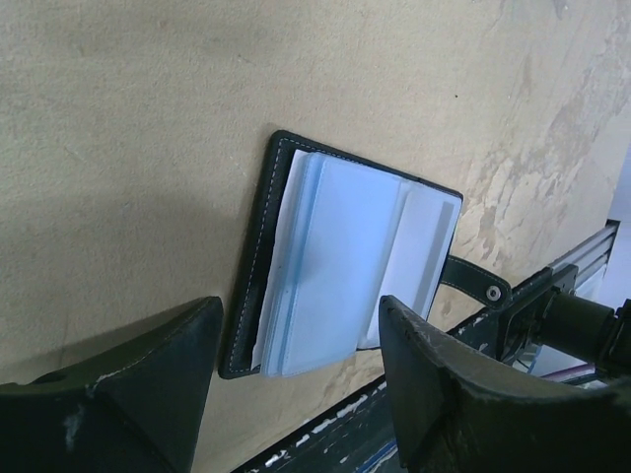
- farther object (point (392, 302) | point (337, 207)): Point (337, 207).
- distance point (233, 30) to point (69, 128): 0.060 meters.
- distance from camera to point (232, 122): 0.135 meters.
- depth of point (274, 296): 0.160 meters.
